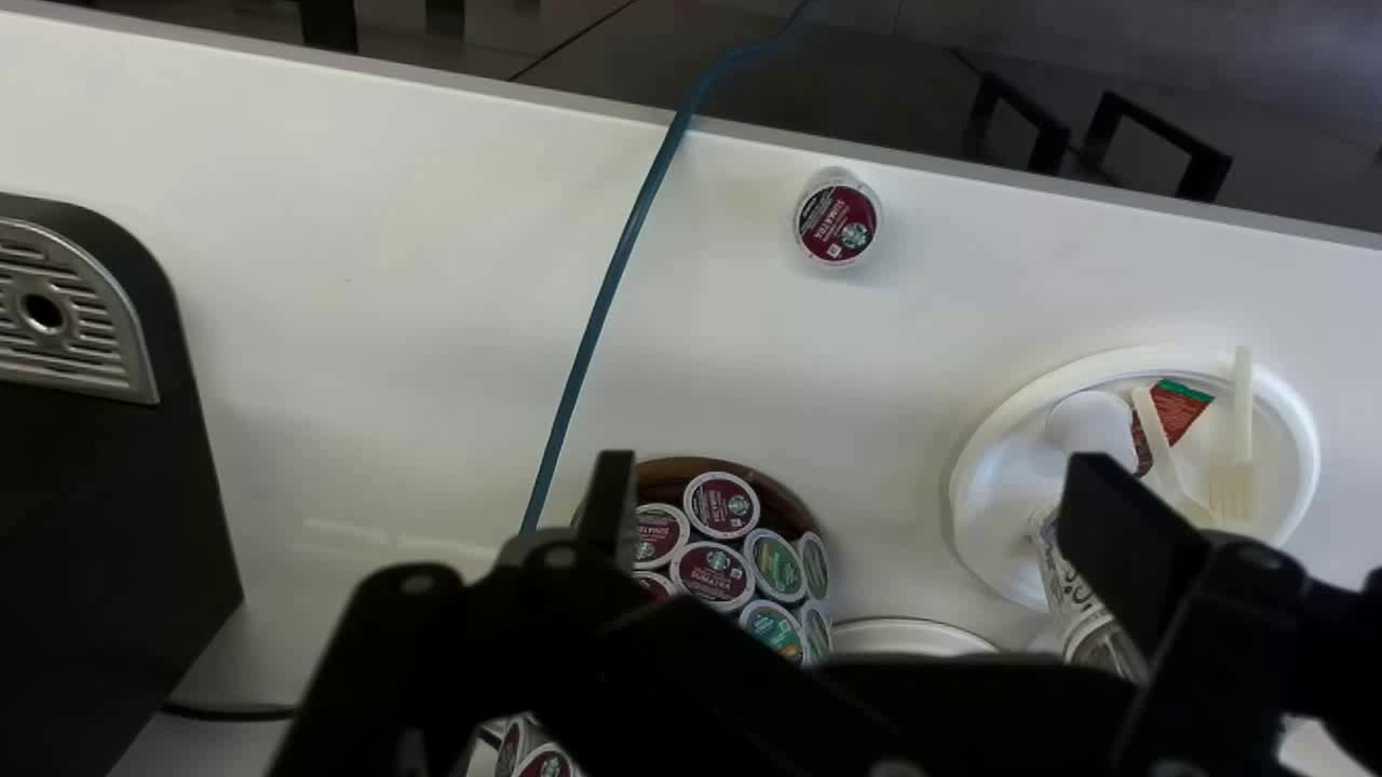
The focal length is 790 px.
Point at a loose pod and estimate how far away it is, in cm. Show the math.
Pixel: (839, 223)
Edges: (814, 262), (863, 182)
Size in pixels = sqrt((863 - 814)^2 + (262 - 182)^2) = 94 px
True size ≈ 4.9 cm
Distance from the camera = focal length * true size / size in pixels = 790 * 4.9 / 94 = 41.2 cm
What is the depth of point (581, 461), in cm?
52.5
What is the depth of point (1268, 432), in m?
0.471
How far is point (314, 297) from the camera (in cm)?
47.7
